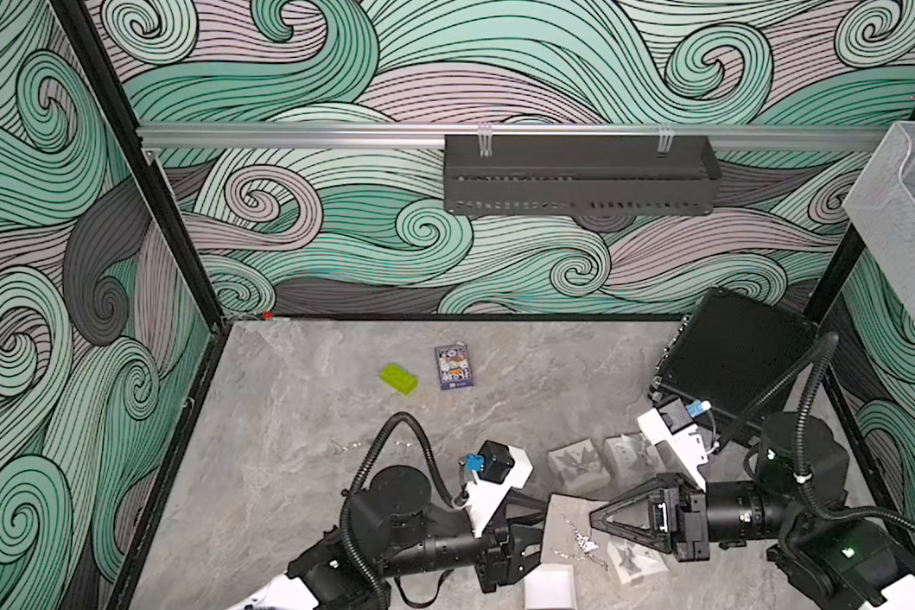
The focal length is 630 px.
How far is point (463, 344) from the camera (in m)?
1.178
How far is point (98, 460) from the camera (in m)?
0.918
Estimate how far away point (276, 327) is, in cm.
122.7
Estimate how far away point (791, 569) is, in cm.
54.1
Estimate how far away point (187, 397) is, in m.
1.174
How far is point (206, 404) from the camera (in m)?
1.104
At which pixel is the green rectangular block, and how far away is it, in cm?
(394, 374), 112.0 cm
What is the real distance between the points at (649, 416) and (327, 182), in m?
0.724
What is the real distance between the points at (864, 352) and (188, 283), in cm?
124.0
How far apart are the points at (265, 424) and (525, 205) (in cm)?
57.8
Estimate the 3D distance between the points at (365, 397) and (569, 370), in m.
0.374
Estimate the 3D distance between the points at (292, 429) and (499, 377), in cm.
37.3
